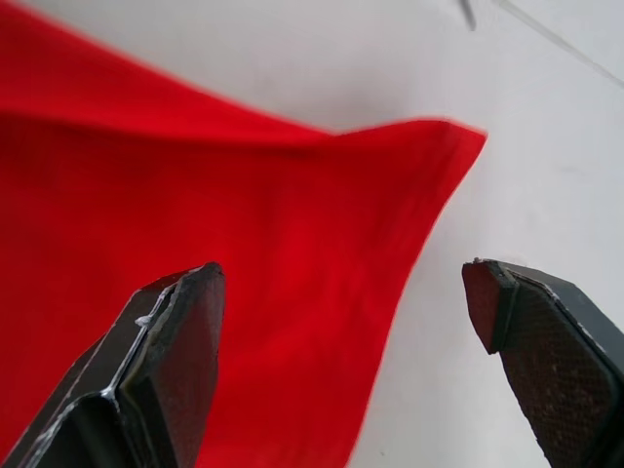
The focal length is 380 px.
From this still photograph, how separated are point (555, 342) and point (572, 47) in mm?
219

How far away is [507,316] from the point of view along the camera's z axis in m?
0.08

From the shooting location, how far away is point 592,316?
0.213 feet

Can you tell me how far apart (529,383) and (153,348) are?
2.78 inches

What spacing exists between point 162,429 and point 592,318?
7.3 centimetres

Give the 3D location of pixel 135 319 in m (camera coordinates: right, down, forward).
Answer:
(-0.030, 0.015, 0.064)

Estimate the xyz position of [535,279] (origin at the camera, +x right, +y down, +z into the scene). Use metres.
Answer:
(0.045, 0.009, 0.076)

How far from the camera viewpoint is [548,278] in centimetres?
7.5

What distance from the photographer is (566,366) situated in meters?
0.06

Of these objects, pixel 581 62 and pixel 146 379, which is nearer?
pixel 146 379

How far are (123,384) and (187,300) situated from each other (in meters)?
0.02

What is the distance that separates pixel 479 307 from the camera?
9.1 centimetres

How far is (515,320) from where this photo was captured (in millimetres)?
79

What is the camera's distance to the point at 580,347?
0.06 meters

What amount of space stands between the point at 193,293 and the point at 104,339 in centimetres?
1.7

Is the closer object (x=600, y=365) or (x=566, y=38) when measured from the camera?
(x=600, y=365)

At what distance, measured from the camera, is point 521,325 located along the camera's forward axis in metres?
0.08

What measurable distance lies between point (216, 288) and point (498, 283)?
0.205 ft

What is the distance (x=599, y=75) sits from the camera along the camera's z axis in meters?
0.22

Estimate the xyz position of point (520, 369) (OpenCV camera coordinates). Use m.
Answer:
(0.043, 0.028, 0.078)

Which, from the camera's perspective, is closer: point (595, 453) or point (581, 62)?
point (595, 453)
